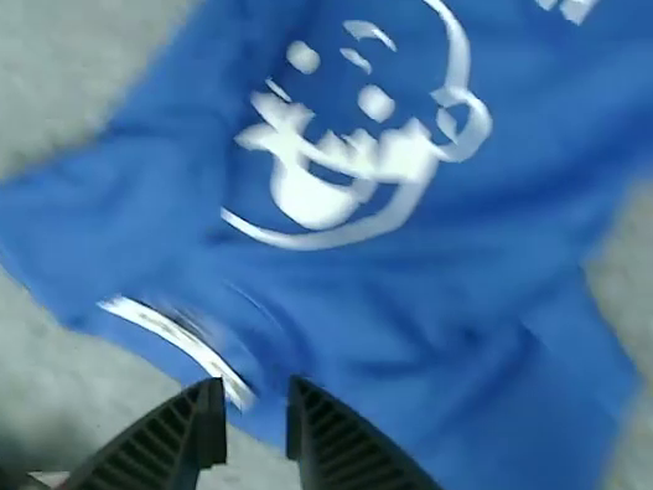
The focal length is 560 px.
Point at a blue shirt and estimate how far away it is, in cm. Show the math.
Pixel: (384, 285)
Endpoints: (13, 276), (585, 276)
Apparent size = 585 - 13 = 572 px
Real size ~ 26.8 cm
Distance = focal length * real size / apparent size = 560 * 26.8 / 572 = 26.2 cm
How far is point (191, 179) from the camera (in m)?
0.264
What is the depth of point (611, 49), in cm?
23.4
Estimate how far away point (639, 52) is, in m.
0.230
